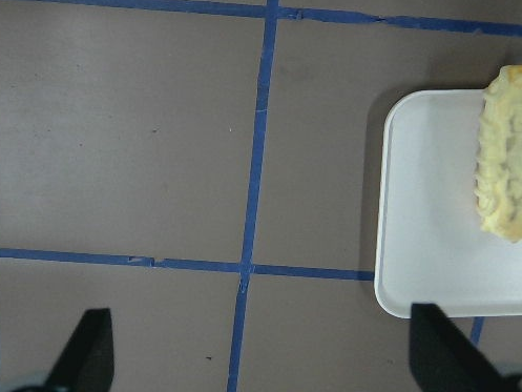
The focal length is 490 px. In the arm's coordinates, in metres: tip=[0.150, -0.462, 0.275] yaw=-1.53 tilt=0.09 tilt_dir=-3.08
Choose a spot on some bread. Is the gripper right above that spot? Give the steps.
Bread: at (515, 191)
Spot straight below the gripper: (234, 142)
Offset right in the image ≈ 0.231 m
Offset up in the image ≈ -0.039 m
Image right, in the arm's axes = (cos(yaw), sin(yaw)) = (cos(-1.53), sin(-1.53)) = (0.041, -0.999)
Image up, in the arm's axes = (-sin(yaw), cos(yaw)) = (0.999, 0.041)
Move = offset right * image right + offset up * image up = 0.231 * (0.041, -0.999) + (-0.039) * (0.999, 0.041) = (-0.029, -0.232) m
New position = tip + move = (0.150, -0.462) + (-0.029, -0.232) = (0.121, -0.694) m
Distance to move = sqrt((-0.029)^2 + (-0.232)^2) = 0.234 m
Lined up (within 0.02 m)? 0.234 >= 0.02, so no
